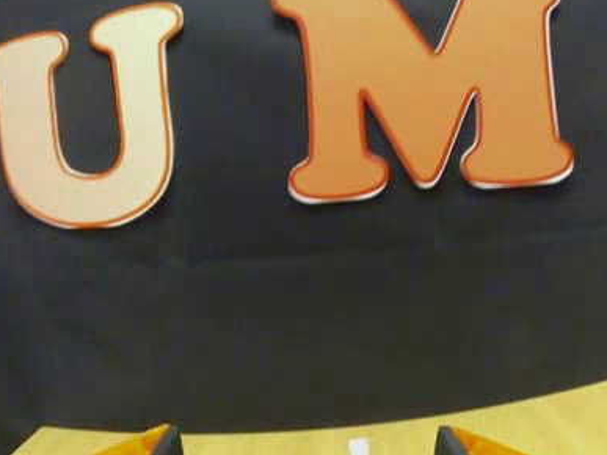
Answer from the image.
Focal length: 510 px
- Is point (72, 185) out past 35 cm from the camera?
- yes
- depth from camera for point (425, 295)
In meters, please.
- 0.66 m
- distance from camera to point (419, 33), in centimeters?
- 58 cm
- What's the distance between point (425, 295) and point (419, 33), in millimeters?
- 391 mm
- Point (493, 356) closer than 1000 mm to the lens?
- yes
